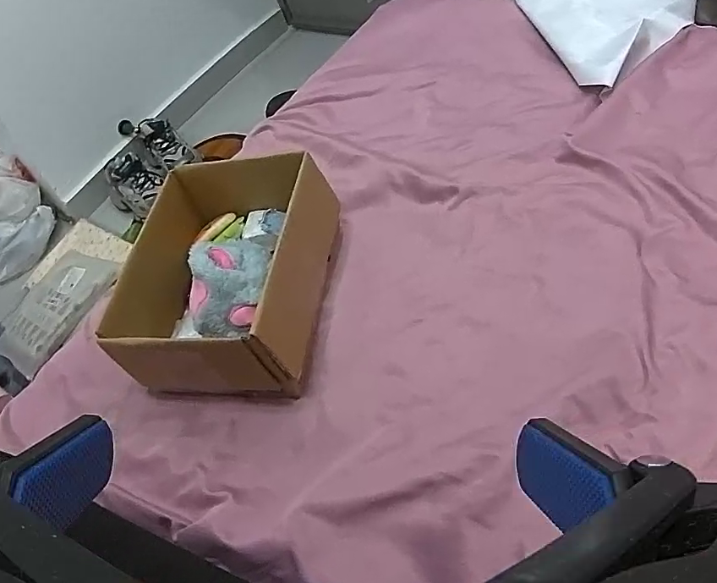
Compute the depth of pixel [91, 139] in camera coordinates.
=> I'd estimate 148.0cm.
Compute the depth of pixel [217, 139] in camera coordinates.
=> I'd estimate 155.6cm.
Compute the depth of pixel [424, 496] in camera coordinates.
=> I'd estimate 40.3cm.
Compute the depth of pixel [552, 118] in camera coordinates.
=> I'd estimate 59.4cm.
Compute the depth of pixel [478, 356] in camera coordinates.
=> I'd estimate 46.0cm.
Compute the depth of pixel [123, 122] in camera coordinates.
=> I'd estimate 151.3cm.
